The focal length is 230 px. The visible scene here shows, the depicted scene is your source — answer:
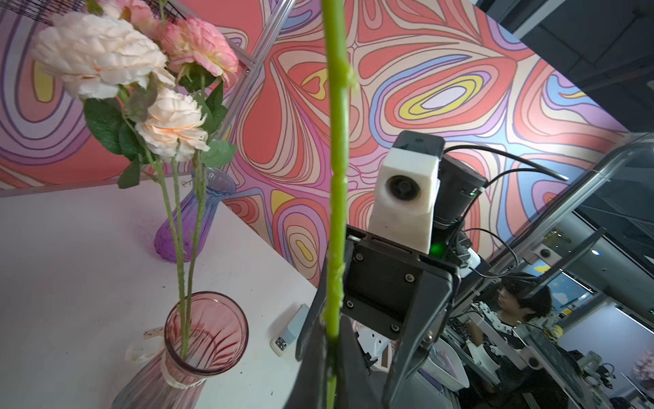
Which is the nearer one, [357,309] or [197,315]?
[357,309]

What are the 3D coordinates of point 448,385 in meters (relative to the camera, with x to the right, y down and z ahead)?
(0.464, 0.672, 0.889)

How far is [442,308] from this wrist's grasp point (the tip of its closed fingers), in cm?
9.0

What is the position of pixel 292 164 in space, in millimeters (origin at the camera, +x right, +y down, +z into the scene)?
(-134, -126, 835)

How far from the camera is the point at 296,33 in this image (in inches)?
29.89

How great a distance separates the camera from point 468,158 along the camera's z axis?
27.77 inches

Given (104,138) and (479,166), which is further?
(479,166)

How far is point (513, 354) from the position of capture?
700mm

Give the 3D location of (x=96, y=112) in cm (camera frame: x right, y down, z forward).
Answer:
(-20.0, -7.0, 19.6)

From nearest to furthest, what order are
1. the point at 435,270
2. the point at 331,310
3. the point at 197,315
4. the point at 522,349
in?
the point at 331,310
the point at 435,270
the point at 197,315
the point at 522,349

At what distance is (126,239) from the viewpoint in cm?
52.3

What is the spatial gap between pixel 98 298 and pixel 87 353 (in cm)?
9.1

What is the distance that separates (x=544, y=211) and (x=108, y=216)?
117.3 centimetres

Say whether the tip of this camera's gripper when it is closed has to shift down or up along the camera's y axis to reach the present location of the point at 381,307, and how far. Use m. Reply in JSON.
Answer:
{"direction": "down", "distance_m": 0.031}

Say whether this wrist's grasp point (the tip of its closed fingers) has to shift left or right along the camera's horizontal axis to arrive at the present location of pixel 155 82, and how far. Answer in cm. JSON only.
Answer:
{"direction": "left", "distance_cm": 14.1}

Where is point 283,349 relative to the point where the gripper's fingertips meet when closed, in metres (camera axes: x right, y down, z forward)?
(-0.110, 0.286, 0.458)

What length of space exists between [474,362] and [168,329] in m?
1.408

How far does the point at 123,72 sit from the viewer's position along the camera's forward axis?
0.169 m

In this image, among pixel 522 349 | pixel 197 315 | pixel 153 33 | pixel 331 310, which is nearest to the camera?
pixel 331 310

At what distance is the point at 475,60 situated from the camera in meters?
0.654

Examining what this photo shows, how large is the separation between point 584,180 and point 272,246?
1009mm

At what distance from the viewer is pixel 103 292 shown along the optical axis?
42.3 cm

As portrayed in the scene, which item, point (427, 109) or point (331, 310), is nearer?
point (331, 310)

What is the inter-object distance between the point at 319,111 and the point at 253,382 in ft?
2.350

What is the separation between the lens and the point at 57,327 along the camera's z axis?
35.4cm

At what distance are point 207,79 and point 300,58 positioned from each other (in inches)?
23.55

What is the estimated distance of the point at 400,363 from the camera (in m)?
0.121
